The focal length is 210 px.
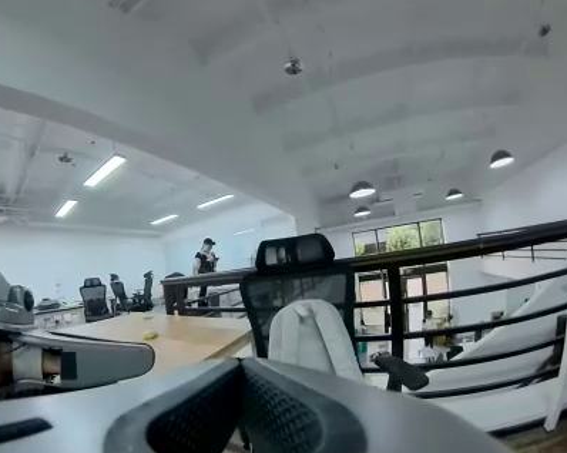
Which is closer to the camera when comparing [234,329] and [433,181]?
[234,329]

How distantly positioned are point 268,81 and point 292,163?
2375mm

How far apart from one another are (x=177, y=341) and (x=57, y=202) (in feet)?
20.159

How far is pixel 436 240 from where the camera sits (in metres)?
6.155

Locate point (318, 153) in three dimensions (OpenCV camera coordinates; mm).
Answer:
(842, -1721, 5072)

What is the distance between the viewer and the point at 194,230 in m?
6.139

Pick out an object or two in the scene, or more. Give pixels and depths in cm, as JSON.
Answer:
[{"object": "backpack", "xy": [318, 334], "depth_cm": 71.9}]

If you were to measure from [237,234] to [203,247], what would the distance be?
224.3 cm

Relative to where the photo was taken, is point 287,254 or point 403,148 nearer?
point 287,254

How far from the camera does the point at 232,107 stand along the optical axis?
9.551 ft

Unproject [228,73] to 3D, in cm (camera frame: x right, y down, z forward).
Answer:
(-68.6, -221.1, 271.0)

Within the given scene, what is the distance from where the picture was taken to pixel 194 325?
1039 mm

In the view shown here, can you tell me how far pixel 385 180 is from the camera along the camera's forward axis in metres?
6.360

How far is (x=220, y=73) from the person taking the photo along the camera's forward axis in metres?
2.665

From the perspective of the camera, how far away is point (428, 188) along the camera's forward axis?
595.7 centimetres

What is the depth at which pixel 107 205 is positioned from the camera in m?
4.996

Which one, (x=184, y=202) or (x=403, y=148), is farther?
(x=184, y=202)

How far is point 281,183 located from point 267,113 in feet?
4.447
